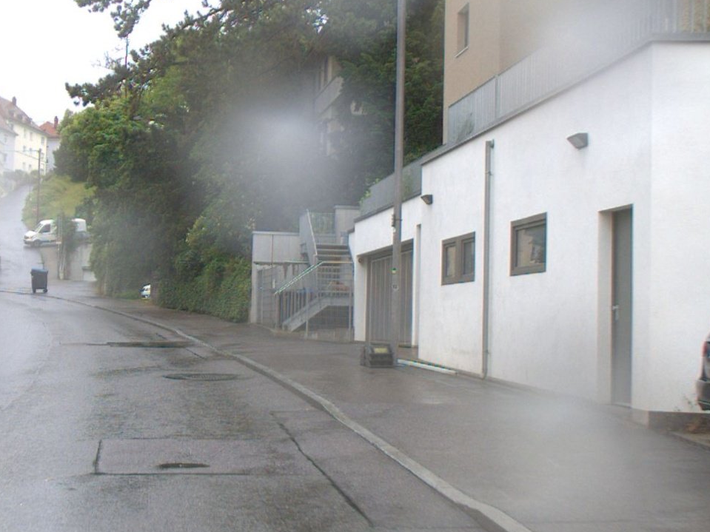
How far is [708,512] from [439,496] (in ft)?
5.93

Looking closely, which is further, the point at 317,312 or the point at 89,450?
the point at 317,312

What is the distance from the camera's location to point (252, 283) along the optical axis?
3822 centimetres

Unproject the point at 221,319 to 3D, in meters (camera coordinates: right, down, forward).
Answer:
(-4.66, 1.79, 41.62)

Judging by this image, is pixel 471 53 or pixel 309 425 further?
pixel 471 53

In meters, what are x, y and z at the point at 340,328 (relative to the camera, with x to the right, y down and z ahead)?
(-0.39, 1.67, 33.38)

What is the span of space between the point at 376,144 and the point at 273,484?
3105 cm

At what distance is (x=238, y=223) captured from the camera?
3943 cm

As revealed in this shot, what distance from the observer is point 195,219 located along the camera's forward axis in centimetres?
4911

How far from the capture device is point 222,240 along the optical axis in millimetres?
42975

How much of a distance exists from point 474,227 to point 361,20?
19.8m

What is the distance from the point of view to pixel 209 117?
139 feet

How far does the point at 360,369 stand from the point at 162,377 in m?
3.33

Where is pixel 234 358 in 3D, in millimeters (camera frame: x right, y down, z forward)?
(-2401, 1758, 23700)

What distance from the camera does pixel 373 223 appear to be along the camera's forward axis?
3152cm

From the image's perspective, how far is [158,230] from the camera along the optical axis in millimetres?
48664

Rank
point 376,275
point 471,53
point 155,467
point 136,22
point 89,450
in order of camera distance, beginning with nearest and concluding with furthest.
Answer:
point 155,467, point 89,450, point 471,53, point 376,275, point 136,22

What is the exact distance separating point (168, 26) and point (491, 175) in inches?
1035

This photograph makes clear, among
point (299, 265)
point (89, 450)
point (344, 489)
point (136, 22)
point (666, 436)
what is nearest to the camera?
point (344, 489)

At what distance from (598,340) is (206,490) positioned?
6599 mm

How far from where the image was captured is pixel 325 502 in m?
8.52

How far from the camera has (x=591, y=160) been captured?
14.3m

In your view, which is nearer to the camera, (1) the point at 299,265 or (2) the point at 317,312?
(2) the point at 317,312
